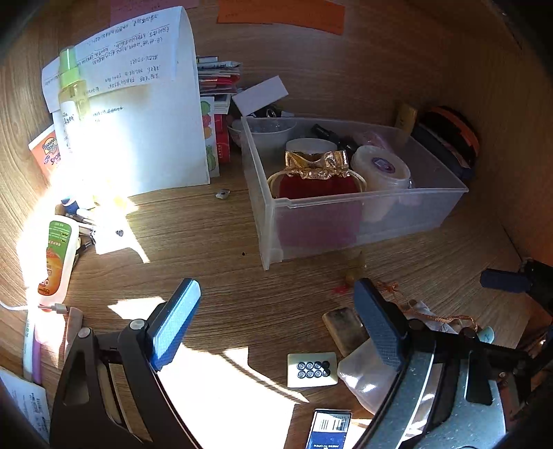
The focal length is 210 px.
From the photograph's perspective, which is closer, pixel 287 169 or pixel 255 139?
pixel 287 169

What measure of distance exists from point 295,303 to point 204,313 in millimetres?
75

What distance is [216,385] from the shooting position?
11.5 cm

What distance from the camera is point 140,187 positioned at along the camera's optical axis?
0.784 feet

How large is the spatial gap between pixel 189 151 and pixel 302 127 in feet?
0.481

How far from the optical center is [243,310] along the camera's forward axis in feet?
0.522

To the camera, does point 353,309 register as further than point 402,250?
No

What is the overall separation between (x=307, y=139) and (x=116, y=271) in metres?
0.255

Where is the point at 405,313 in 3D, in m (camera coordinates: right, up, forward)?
(0.118, -0.081, 0.156)

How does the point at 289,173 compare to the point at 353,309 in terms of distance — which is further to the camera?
the point at 289,173

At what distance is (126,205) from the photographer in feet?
0.751

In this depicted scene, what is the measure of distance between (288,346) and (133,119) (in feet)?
0.884

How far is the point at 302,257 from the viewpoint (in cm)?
19.7

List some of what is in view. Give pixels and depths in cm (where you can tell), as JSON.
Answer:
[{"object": "white sheet", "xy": [145, 114], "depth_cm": 17.5}, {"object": "yellow spray bottle", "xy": [70, 89]}, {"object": "white tube", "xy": [55, 257]}]

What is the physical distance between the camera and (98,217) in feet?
0.675

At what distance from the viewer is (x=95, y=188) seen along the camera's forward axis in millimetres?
188

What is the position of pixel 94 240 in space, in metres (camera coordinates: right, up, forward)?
(-0.218, -0.019, 0.184)

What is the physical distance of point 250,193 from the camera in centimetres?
24.2
